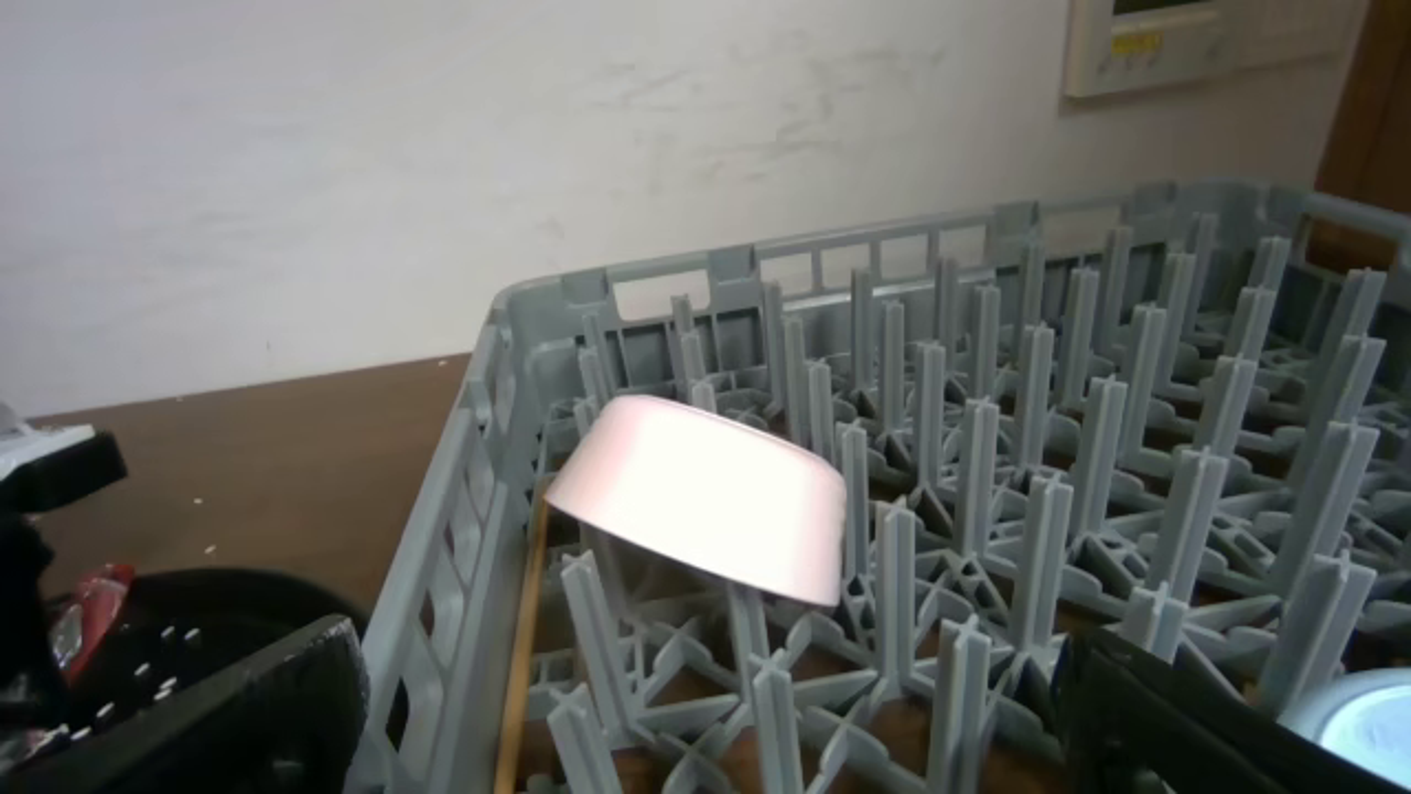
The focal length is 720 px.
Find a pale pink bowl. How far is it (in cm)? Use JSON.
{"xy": [708, 492], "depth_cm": 23.5}
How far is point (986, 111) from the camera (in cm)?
57.1
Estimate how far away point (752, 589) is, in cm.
24.5
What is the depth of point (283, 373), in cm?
63.1
